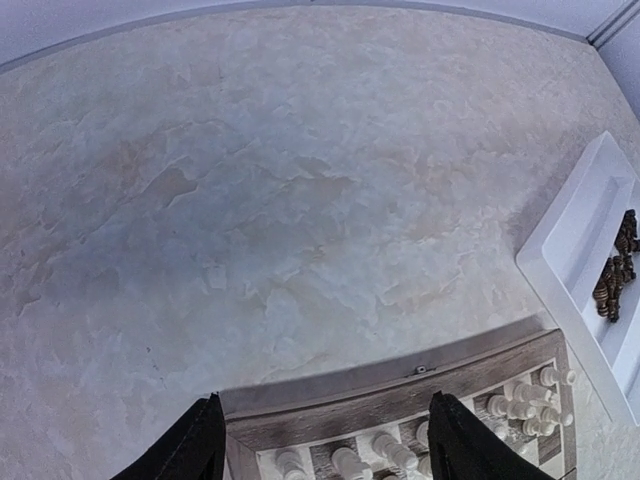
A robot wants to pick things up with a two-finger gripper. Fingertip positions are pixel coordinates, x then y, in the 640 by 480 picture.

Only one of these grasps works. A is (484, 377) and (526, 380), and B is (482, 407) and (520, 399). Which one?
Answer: B

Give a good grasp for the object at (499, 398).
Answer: [[499, 385], [504, 426]]

